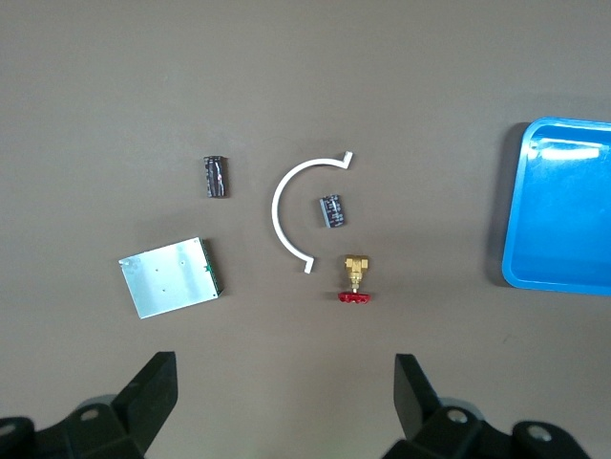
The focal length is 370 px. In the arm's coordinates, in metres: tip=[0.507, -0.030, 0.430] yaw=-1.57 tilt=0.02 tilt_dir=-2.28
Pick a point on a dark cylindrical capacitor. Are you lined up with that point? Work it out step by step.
Dark cylindrical capacitor: at (329, 203)
Where the gripper would land: (299, 245)
Gap right in the picture: about 0.049 m
Gap up in the picture: about 0.067 m
Picture right, in the arm's axes = (cos(yaw), sin(yaw)) = (cos(-1.57), sin(-1.57)) = (0.001, -1.000)
Picture up, in the arm's axes = (-sin(yaw), cos(yaw)) = (1.000, 0.001)
Move = gap right * picture right + gap up * picture up = 0.049 * (0.001, -1.000) + 0.067 * (1.000, 0.001) = (0.067, -0.049) m
New position = tip + move = (0.507, -0.030) + (0.067, -0.049) = (0.574, -0.079) m
Distance to move = sqrt(0.067^2 + (-0.049)^2) = 0.083 m
Lined up (within 0.02 m)? 0.083 >= 0.02, so no
